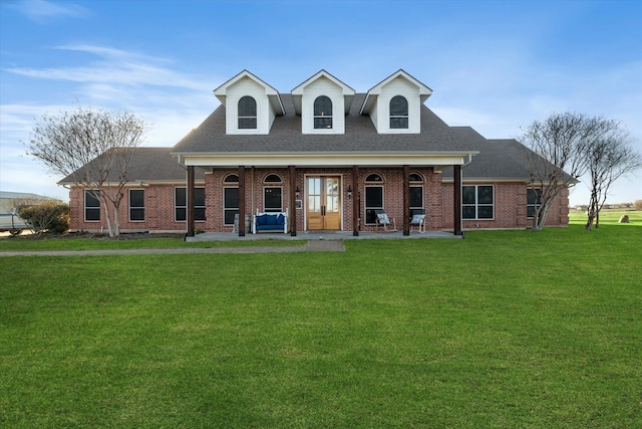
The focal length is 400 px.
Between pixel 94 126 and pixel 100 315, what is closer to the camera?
pixel 100 315

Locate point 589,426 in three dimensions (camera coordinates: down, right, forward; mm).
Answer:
(1621, 2055, 3072)

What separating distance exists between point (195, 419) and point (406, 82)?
16.7 m

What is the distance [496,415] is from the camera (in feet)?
10.6

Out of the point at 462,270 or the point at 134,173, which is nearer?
the point at 462,270

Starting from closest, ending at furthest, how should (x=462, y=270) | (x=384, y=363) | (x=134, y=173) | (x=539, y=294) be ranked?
1. (x=384, y=363)
2. (x=539, y=294)
3. (x=462, y=270)
4. (x=134, y=173)

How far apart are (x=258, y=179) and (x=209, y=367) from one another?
577 inches

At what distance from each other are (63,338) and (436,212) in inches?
642

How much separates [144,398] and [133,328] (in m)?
2.31

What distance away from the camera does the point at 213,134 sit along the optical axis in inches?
685

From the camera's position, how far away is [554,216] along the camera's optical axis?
23.3 meters

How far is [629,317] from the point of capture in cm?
587

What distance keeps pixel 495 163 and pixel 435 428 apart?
71.7 ft

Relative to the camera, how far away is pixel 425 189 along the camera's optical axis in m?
18.8

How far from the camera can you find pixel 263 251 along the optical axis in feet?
41.2

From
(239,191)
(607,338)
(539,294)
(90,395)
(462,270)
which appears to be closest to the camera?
(90,395)

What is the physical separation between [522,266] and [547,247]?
4342mm

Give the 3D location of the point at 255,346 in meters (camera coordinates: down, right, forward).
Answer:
(1.57, -0.78, 4.78)

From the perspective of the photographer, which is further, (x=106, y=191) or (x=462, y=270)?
(x=106, y=191)

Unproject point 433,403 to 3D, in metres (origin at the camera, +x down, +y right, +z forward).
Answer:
(1.60, 0.95, 3.39)

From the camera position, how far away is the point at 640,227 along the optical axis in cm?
2241

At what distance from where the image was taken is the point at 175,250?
13203 mm

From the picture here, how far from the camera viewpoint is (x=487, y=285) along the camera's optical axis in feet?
26.4
